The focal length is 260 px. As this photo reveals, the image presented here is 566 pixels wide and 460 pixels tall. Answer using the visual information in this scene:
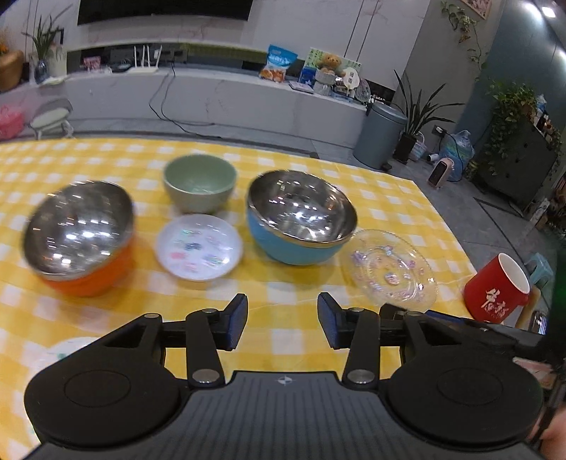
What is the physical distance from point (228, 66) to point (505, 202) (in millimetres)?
3150

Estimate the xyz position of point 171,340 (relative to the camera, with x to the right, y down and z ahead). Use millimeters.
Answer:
(-42, 39, 87)

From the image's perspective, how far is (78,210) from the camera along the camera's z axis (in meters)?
0.21

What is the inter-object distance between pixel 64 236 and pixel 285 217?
0.836 feet

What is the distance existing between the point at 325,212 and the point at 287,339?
0.16m

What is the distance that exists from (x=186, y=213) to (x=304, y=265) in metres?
0.17

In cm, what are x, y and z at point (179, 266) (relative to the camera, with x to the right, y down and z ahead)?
(-11.1, 3.2, 26.4)

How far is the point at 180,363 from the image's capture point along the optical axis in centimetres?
19.7

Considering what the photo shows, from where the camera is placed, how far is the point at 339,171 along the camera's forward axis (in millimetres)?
522

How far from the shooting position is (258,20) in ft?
4.13

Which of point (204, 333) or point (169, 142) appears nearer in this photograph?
point (204, 333)

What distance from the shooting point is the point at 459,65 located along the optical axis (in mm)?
1459

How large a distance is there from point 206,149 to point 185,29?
58.29 inches

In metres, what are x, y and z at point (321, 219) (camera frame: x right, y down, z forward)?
(0.045, -0.021, 0.318)

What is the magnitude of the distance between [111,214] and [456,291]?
479mm

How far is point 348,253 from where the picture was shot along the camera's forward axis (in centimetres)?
34.8

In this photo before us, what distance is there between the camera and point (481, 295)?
0.985 ft

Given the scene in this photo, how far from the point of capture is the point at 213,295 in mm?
256

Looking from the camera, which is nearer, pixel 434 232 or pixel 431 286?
pixel 431 286

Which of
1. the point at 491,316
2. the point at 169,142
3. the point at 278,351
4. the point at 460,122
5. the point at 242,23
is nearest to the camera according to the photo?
the point at 278,351

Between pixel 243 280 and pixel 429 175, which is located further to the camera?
pixel 429 175

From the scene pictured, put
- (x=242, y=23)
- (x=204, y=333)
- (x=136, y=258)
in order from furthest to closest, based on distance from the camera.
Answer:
(x=242, y=23), (x=136, y=258), (x=204, y=333)

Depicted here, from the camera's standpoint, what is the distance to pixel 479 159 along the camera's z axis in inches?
81.71
